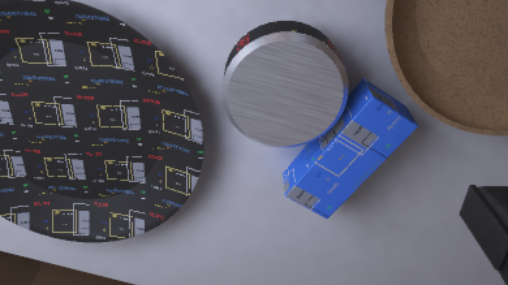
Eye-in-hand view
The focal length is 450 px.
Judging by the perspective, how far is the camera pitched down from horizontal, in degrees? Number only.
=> 59
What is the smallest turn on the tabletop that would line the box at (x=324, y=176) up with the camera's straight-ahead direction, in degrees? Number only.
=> 33
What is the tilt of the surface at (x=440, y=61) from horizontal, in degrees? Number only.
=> 0
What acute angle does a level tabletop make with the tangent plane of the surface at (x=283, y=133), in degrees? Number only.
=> 0
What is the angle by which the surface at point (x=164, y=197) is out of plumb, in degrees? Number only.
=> 65
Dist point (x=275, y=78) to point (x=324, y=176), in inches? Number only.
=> 3
